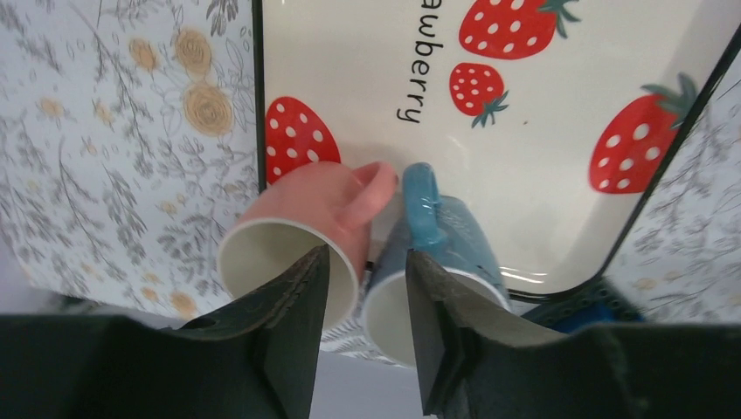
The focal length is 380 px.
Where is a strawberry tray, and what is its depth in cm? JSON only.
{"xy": [533, 93], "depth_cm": 23.5}
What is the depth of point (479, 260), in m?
0.198
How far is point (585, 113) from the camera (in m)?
0.235
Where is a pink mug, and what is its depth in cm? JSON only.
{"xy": [317, 209], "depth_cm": 19.8}
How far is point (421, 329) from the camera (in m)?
0.119
